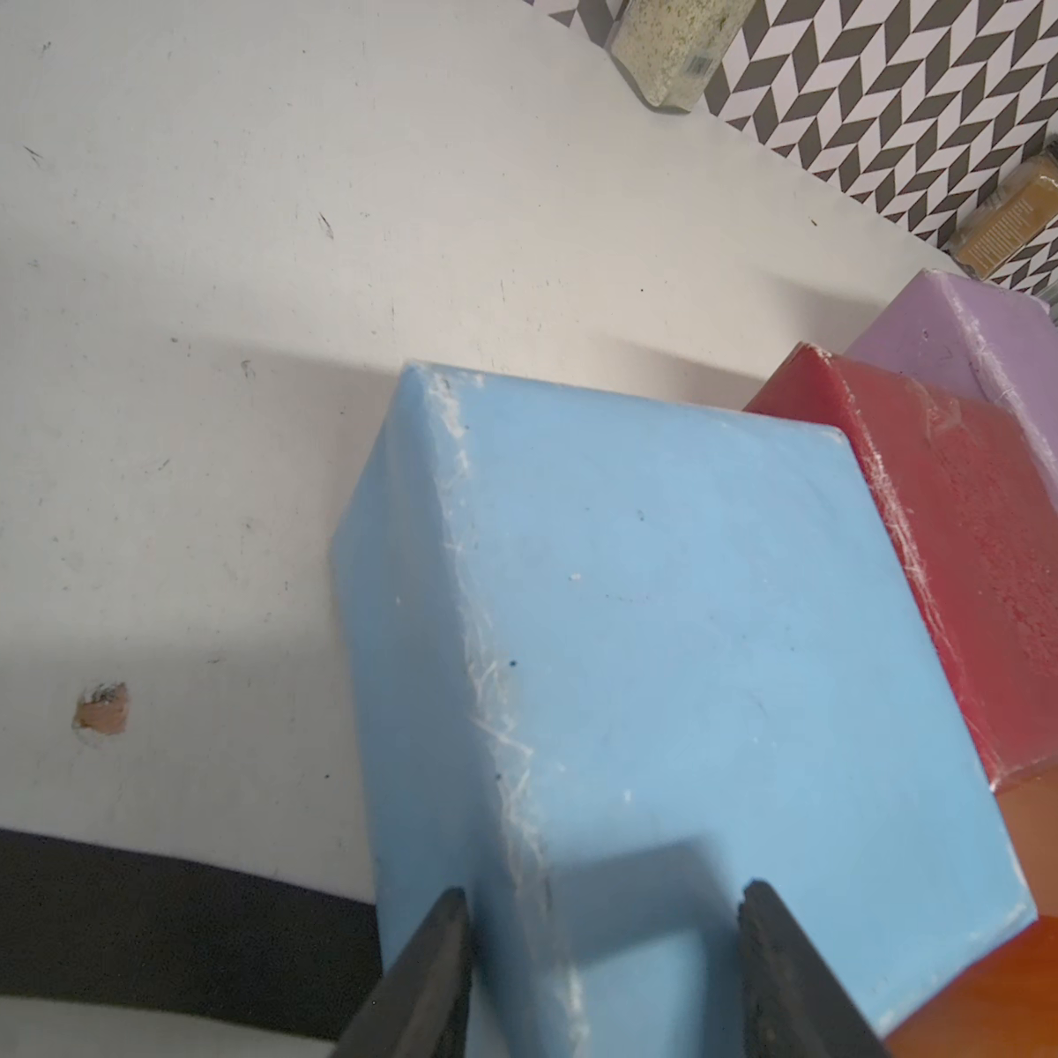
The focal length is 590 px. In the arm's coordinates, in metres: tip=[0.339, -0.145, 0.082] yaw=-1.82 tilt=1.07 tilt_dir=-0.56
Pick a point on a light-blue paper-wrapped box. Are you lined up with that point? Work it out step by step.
Light-blue paper-wrapped box: pixel (655, 696)
Where the gripper would land if lowered vertically: (556, 887)
Gap right in the image ≈ 0.018 m
Gap up in the image ≈ 0.030 m
Image right, in the arm's axes = (cos(yaw), sin(yaw)) = (cos(-1.82), sin(-1.82)) = (-0.247, -0.969)
Image up, in the arm's axes = (-sin(yaw), cos(yaw)) = (0.969, -0.247)
Move = gap right * image right + gap up * image up = 0.018 * (-0.247, -0.969) + 0.030 * (0.969, -0.247) = (0.025, -0.025) m
New position = tip + move = (0.339, -0.145) + (0.025, -0.025) = (0.364, -0.170) m
Length of the move = sqrt(0.025^2 + (-0.025)^2) = 0.035 m
Lined up (within 0.02 m)? 0.035 >= 0.02, so no
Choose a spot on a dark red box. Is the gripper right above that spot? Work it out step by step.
Dark red box: pixel (1043, 674)
Where the gripper would land if lowered vertically: (556, 887)
Gap right in the image ≈ 0.178 m
Gap up in the image ≈ 0.060 m
Image right, in the arm's axes = (cos(yaw), sin(yaw)) = (cos(-1.82), sin(-1.82)) = (-0.247, -0.969)
Image up, in the arm's axes = (-sin(yaw), cos(yaw)) = (0.969, -0.247)
Move = gap right * image right + gap up * image up = 0.178 * (-0.247, -0.969) + 0.060 * (0.969, -0.247) = (0.014, -0.187) m
New position = tip + move = (0.339, -0.145) + (0.014, -0.187) = (0.353, -0.332) m
Length of the move = sqrt(0.014^2 + (-0.187)^2) = 0.188 m
Lined up (within 0.02 m)? 0.188 >= 0.02, so no
